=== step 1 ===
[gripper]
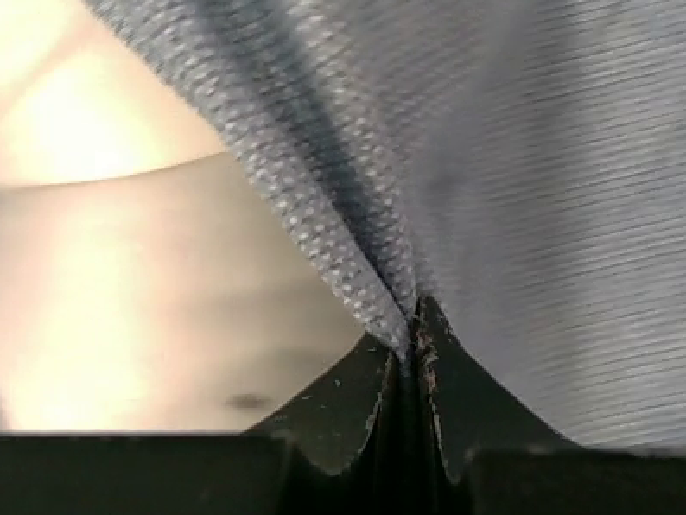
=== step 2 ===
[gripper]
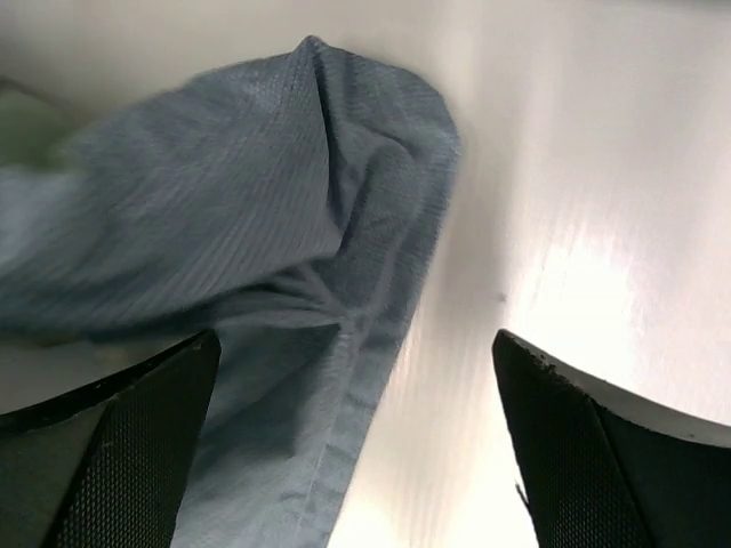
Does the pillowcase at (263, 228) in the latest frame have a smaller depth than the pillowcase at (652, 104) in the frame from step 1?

No.

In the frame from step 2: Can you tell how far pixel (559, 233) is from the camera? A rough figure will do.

21 cm.

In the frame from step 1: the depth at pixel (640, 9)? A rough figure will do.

17 cm.

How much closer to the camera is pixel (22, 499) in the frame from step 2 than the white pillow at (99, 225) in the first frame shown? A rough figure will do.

12 cm.

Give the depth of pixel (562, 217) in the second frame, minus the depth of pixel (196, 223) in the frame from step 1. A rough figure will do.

3 cm.

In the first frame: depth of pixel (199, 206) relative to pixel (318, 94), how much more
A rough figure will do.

4 cm.

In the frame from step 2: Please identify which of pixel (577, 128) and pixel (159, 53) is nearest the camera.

Pixel (577, 128).

